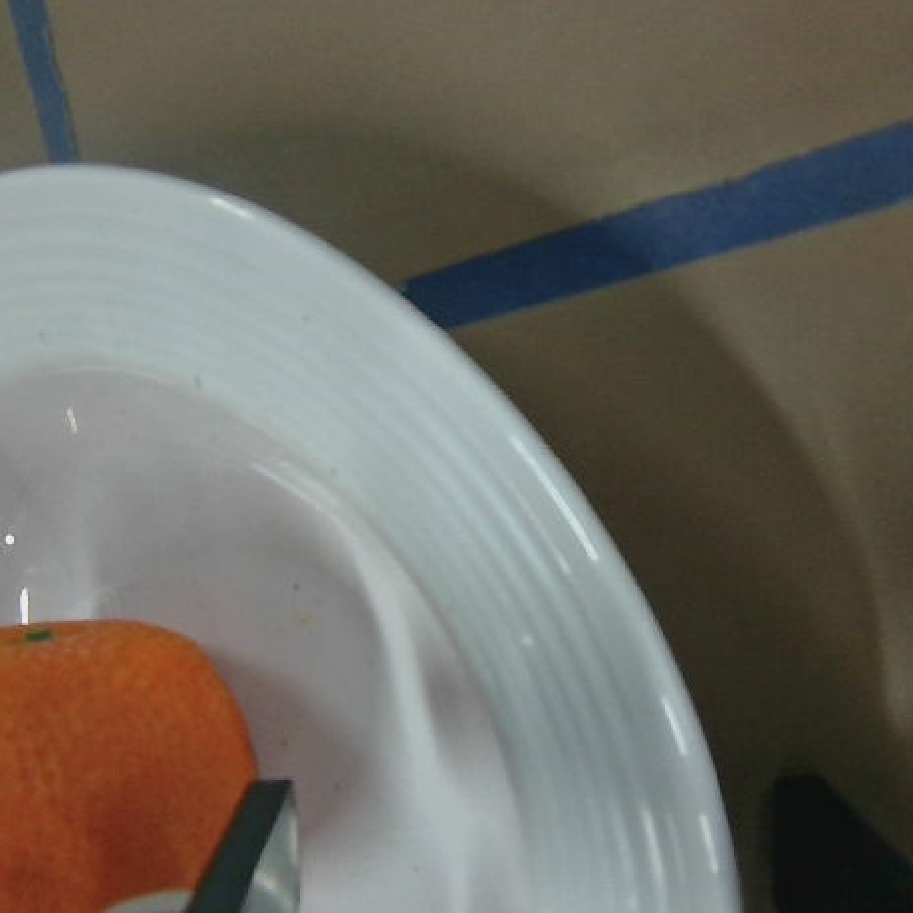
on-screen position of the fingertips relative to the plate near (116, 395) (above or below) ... Below.
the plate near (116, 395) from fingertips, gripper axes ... Left: 7.2 cm, up: 7.1 cm, forward: 0.8 cm.
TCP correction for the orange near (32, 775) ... Left: 7.6 cm, up: 1.5 cm.
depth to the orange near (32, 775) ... 13.8 cm.
